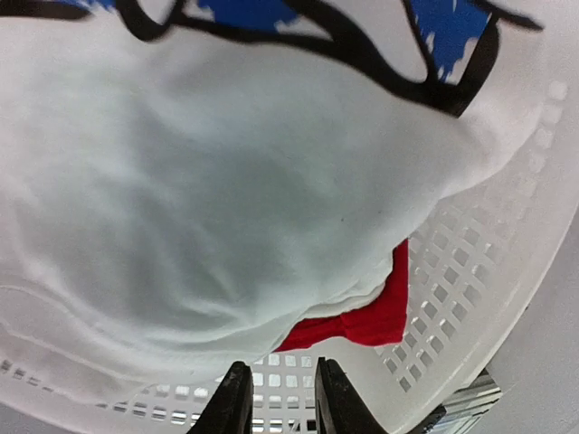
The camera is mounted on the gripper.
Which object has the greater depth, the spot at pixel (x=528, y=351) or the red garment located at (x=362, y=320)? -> The more distant is the spot at pixel (x=528, y=351).
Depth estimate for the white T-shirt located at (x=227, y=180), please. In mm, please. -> 104 mm.
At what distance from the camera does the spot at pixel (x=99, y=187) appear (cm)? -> 10.2 cm or so.
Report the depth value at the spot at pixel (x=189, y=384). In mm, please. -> Depth: 134 mm.
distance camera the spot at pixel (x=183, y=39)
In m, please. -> The spot at pixel (x=183, y=39) sits about 0.083 m away.
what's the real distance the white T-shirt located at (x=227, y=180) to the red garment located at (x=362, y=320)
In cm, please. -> They're about 9.8 cm apart.
